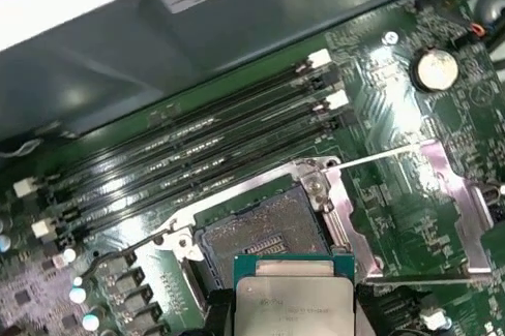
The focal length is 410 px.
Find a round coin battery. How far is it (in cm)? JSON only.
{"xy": [436, 67], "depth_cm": 20.0}
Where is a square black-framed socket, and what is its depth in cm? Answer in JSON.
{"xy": [256, 238], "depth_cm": 20.3}
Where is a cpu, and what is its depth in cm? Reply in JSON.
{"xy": [294, 315], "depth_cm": 14.8}
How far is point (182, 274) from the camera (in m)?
0.204
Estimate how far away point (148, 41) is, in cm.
11.5
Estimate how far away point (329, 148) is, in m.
0.206
